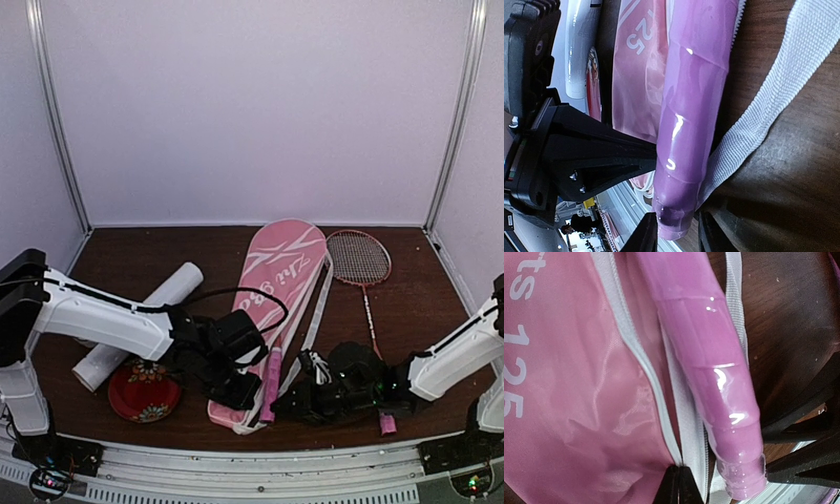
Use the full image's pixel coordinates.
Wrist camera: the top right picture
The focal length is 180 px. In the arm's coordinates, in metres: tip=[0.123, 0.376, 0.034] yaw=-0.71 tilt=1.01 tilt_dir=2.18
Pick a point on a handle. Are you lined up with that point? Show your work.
Handle: pixel (693, 105)
Going straight down, the gripper lands at: (677, 220)
Offset right in the image ≈ 0.015 m
Offset up in the image ≈ 0.066 m
Image right, in the arm's axes = (cos(yaw), sin(yaw)) = (cos(-0.71), sin(-0.71)) = (0.758, -0.652)
Image up, in the arm's axes = (-sin(yaw), cos(yaw)) = (0.652, 0.758)
Move = offset right × image right + offset up × image up = 0.015 × (0.758, -0.652) + 0.066 × (0.652, 0.758) = (0.054, 0.040) m
Goal = tip + move = (0.123, 0.376) + (0.054, 0.040) = (0.177, 0.416) m
Distance to move = √(0.054² + 0.040²) = 0.067 m
Lined up (within 0.02 m)? 0.067 ≥ 0.02, so no
